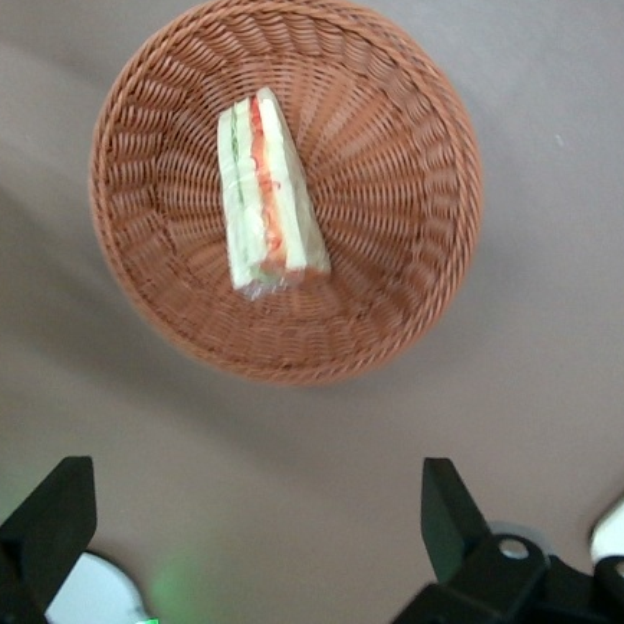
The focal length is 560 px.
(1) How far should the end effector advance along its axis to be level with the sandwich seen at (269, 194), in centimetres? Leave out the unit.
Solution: 21.8
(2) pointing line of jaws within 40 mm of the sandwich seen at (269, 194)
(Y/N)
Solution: N
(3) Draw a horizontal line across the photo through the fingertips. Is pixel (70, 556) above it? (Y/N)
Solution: N
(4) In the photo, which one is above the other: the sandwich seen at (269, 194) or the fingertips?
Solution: the sandwich seen at (269, 194)
